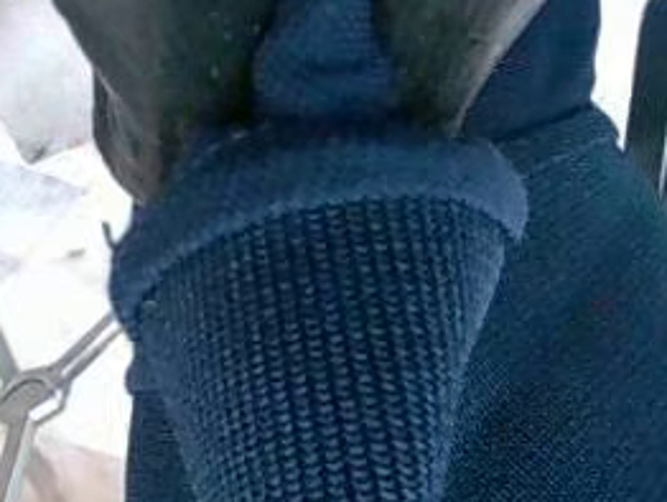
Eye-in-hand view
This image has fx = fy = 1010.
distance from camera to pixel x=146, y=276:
6.8 cm
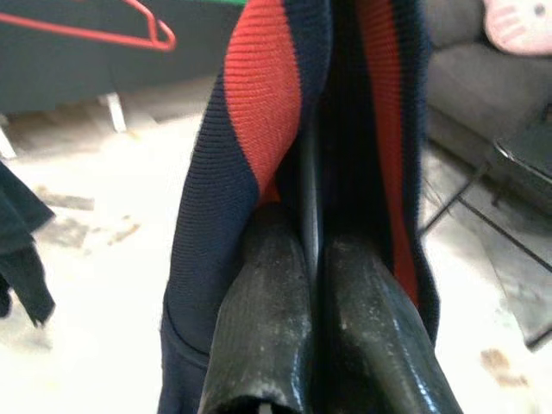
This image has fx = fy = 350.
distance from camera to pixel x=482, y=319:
89.7 cm
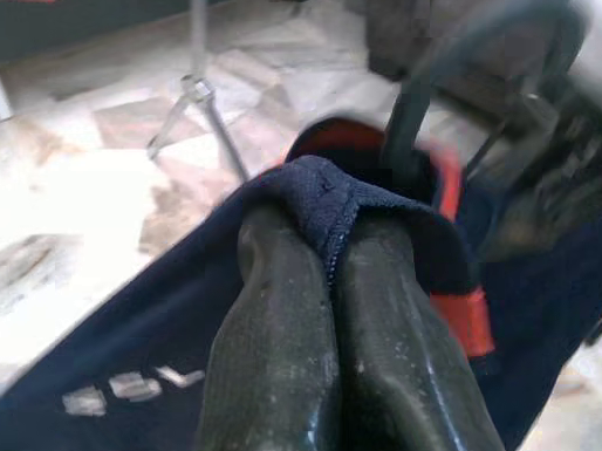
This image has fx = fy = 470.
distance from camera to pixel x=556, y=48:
14.7 cm
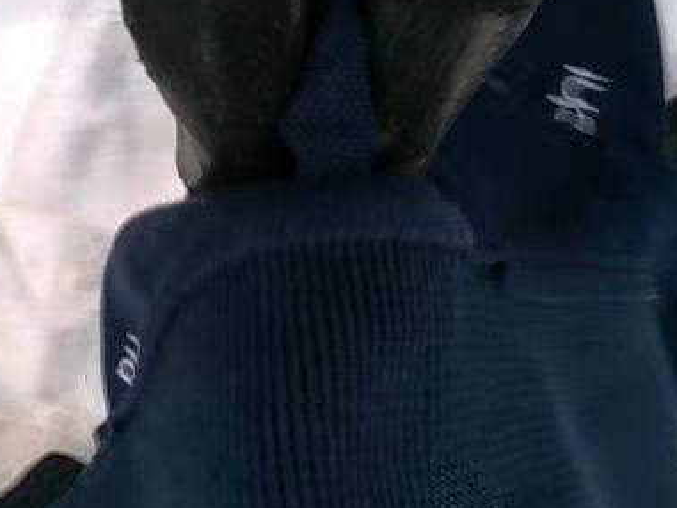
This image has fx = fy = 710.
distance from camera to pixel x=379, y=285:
6.7 cm
